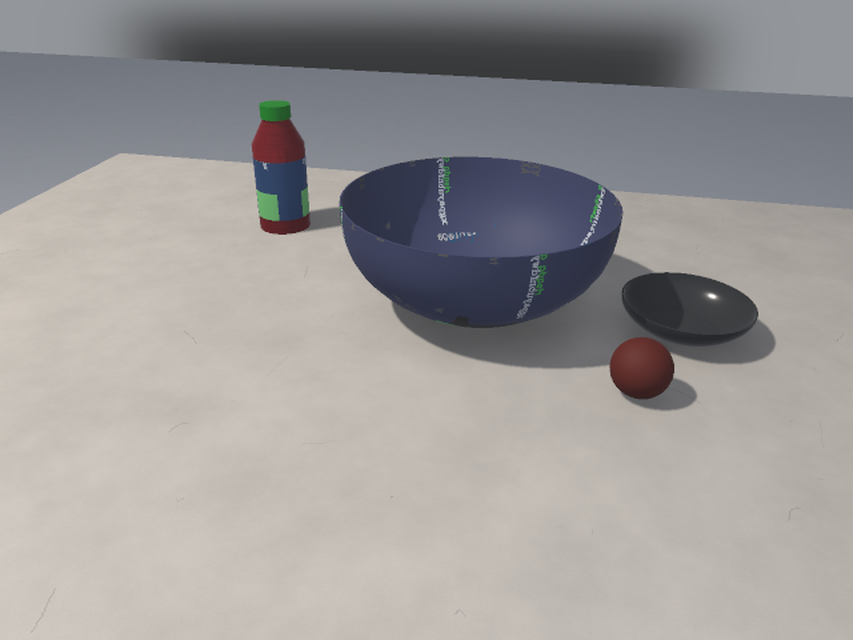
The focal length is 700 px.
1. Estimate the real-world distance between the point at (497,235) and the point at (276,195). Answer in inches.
around 9 inches
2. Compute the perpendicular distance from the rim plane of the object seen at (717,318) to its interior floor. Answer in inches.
around 1 inch
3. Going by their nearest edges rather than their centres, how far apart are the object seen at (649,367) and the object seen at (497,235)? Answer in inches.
around 2 inches
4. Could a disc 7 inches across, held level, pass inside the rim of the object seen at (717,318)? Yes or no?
no
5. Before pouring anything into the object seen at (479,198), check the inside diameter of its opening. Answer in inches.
around 9 inches
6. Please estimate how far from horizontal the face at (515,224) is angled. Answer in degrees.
around 50°
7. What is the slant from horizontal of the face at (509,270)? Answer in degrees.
around 88°
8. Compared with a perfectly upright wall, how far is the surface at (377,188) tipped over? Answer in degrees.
around 6°
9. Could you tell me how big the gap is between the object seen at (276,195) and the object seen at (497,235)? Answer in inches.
around 5 inches
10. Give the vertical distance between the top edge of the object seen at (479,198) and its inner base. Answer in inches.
around 4 inches
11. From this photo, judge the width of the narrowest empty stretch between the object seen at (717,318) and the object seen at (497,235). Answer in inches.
around 1 inch
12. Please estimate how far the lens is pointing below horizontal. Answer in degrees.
around 30°
